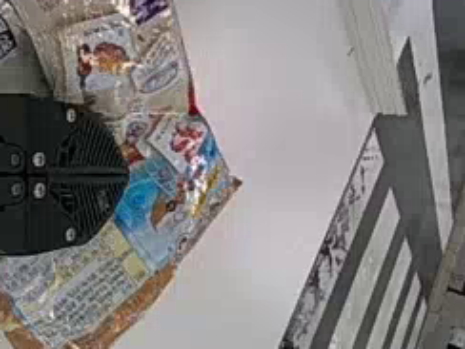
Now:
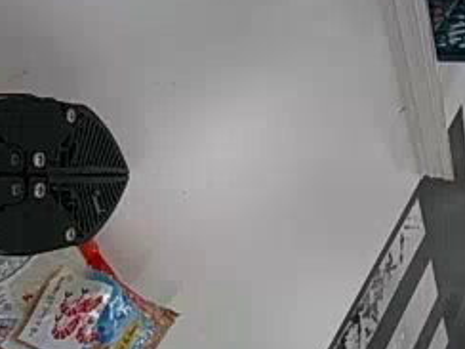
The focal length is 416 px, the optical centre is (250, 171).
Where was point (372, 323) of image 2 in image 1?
[341, 252]
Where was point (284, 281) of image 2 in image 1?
[252, 237]
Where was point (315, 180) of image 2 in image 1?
[270, 134]
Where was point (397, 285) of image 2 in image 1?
[361, 214]
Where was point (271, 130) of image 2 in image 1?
[219, 90]
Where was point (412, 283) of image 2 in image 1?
[375, 210]
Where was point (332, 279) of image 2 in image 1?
[298, 227]
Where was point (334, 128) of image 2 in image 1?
[284, 79]
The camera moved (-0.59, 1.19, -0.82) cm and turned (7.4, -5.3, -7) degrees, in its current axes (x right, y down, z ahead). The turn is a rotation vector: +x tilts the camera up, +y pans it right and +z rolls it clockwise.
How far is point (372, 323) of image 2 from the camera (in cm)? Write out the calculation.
In image 1: (341, 252)
Lens distortion: small
Without the rotation = (341, 252) rotated by (-7.4, 5.3, 7) degrees = (372, 326)
Disparity in y = 326 - 323 = 3 px, too small to triangulate
Depth: about 255.4 cm
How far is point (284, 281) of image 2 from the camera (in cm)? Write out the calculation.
In image 1: (252, 237)
Lens distortion: small
Without the rotation = (252, 237) rotated by (-7.4, 5.3, 7) degrees = (279, 296)
Disparity in y = 296 - 281 = 15 px
Pixels from centre = 296 - 171 = 125 px
Depth = (focal length * move down - pixels from centre * move ahead) / disparity = (416 * 1.19 - 125 * (-0.82)) / 15 = (495.04 - (-102.5)) / 15 = 597.54 / 15 = 39.8 cm
